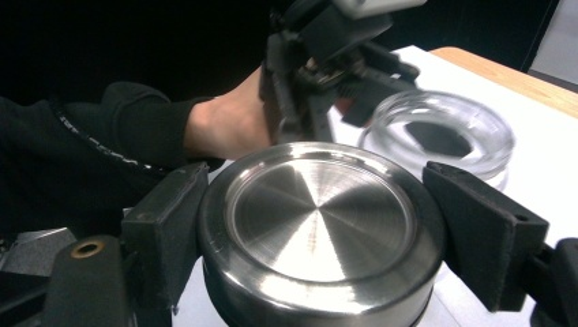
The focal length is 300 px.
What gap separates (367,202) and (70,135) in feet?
0.873

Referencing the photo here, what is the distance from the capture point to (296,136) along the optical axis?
0.488ft

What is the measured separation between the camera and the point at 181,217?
0.074 m

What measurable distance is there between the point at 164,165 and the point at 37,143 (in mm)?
113

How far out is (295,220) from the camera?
0.080 meters

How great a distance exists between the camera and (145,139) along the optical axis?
23.8cm

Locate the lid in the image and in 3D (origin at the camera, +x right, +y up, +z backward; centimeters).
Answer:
(321, 225), at (0.9, -1.7, -7.9)

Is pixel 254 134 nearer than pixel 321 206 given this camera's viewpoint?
No

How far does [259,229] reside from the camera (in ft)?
0.254

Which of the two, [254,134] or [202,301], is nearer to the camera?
[254,134]

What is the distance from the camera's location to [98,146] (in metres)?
0.239

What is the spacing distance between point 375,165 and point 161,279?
0.068m

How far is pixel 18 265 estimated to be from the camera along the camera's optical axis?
3.586 feet

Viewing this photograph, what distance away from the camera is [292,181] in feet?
0.298

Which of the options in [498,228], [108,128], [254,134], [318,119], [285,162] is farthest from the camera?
[108,128]

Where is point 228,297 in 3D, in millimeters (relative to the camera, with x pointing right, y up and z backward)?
(-14, -31, -69)

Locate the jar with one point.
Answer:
[439, 134]

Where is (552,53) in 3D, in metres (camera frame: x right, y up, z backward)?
(1.376, 0.570, -1.535)
